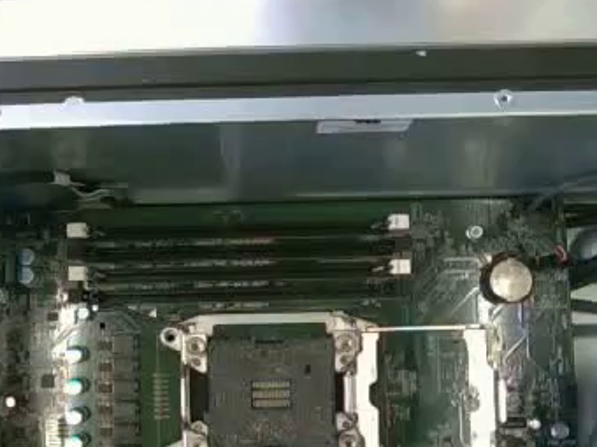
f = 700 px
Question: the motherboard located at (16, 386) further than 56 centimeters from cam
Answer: No.

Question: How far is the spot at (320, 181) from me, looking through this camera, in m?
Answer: 0.310 meters, roughly.

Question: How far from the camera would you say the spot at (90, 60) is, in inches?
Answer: About 7.4 inches from the camera.

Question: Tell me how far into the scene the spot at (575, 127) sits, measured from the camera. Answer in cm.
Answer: I'd say 22.3 centimeters.

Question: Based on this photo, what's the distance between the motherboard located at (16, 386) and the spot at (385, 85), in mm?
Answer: About 226 millimeters.

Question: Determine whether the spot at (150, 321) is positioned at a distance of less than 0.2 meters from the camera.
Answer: No.

